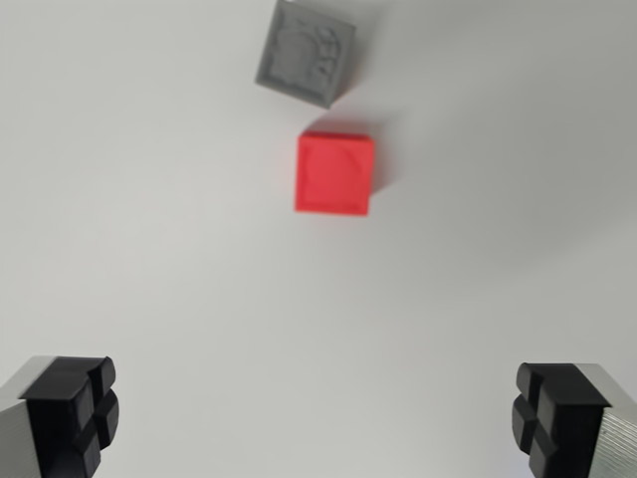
Input: What depth would a depth sensor at the camera report for the spot at (298, 84)? I need it in mm. A rough figure will do.
Output: approx. 343 mm
Input: What depth would a depth sensor at the camera report for the spot at (19, 195)? I need it in mm. A rough figure will do.
Output: approx. 419 mm
Input: What depth would a depth sensor at the camera report for the spot at (215, 88)? I need it in mm. A rough figure will do.
Output: approx. 391 mm
